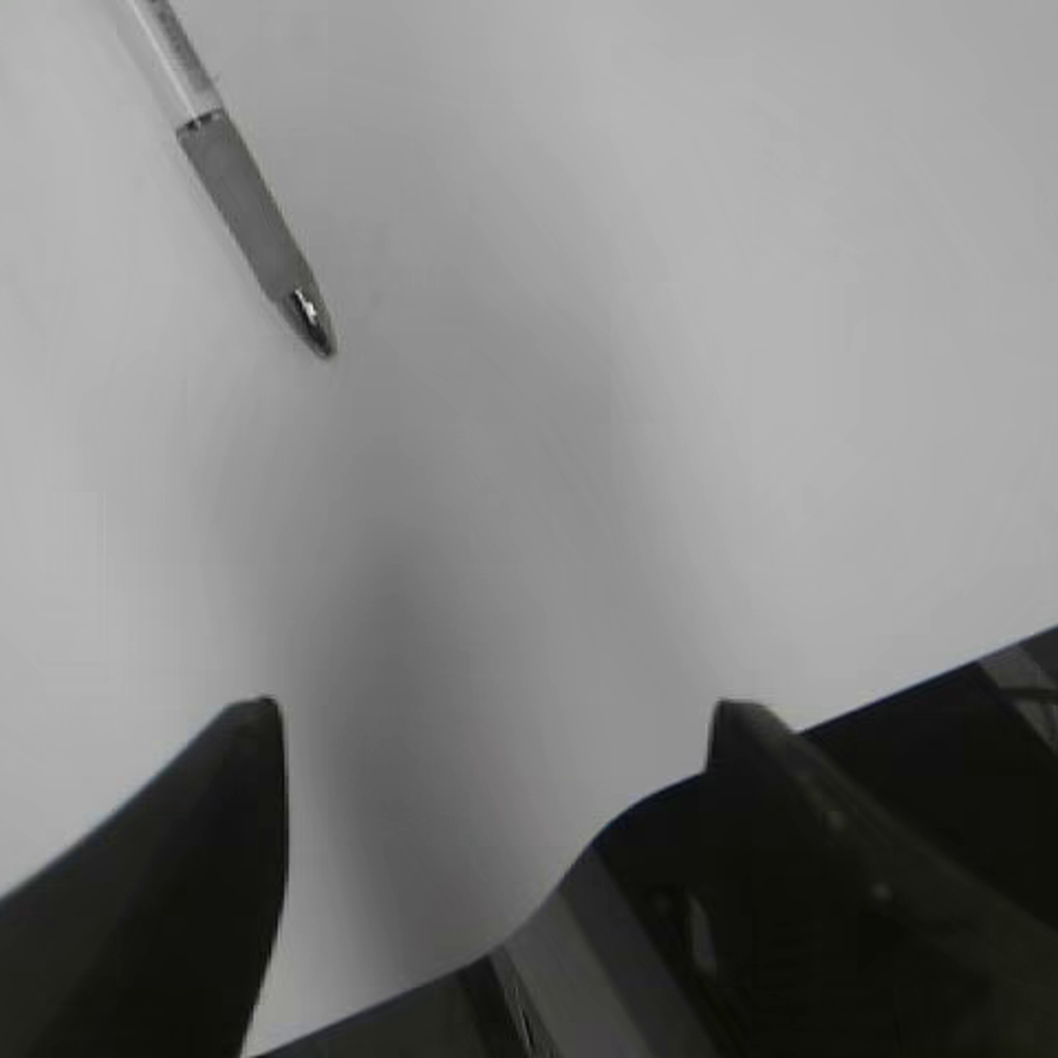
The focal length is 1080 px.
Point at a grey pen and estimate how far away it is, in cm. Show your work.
Location: (164, 49)
Edges: (206, 187), (254, 161)
Size in the image = √((254 - 206)² + (187 - 161)²) = 55 px
True size ≈ 1.1 cm
Distance from the camera = focal length × true size / size in the image = 1080 × 1.1 / 55 = 21.6 cm
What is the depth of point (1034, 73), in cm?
25.5
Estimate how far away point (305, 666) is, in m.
0.258
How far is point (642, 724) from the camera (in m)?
0.276
